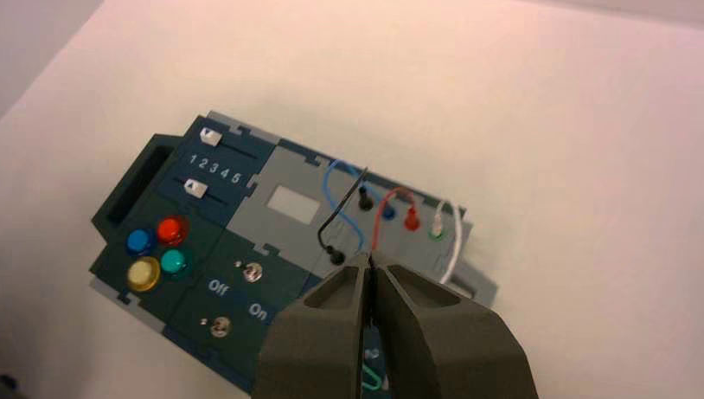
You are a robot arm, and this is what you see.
> whether pixel column 508, row 387 is farther from the viewer than pixel column 41, row 145
Write 1 for yes and 0 for no.
0
> What's the depth of pixel column 579, row 209 in this frame?
15.2in
> Can you tell how far pixel column 513, row 384 is from the camera?
2.7in
